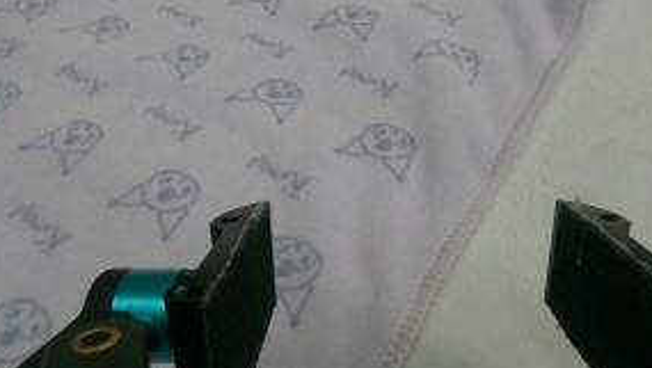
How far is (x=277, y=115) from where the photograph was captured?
0.659 ft

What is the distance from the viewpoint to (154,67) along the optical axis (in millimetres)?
231

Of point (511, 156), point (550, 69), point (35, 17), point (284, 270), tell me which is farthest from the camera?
point (35, 17)

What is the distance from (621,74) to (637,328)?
16.4 centimetres

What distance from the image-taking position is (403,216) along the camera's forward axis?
161 mm

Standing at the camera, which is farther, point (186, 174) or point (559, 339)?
point (186, 174)

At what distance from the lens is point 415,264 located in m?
0.148

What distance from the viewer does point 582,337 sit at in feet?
0.277

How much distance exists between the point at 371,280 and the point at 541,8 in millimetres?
170

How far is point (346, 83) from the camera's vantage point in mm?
210

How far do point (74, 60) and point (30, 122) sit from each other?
0.140ft

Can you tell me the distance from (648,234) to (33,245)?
7.70 inches

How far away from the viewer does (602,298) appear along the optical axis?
7.8cm

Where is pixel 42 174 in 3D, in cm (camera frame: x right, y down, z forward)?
(-10.3, -0.3, 19.0)

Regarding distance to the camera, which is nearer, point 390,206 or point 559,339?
point 559,339

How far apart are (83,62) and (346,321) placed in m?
0.180

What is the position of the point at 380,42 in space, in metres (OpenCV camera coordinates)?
(0.025, -0.064, 0.228)

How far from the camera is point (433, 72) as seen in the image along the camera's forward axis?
0.690ft

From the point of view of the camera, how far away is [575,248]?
87 millimetres

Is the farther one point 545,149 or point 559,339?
point 545,149

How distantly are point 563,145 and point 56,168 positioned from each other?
18.6cm

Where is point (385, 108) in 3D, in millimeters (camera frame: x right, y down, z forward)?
(24, -30, 198)

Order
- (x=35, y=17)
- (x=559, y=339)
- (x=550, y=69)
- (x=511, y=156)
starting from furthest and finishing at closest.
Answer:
(x=35, y=17) → (x=550, y=69) → (x=511, y=156) → (x=559, y=339)
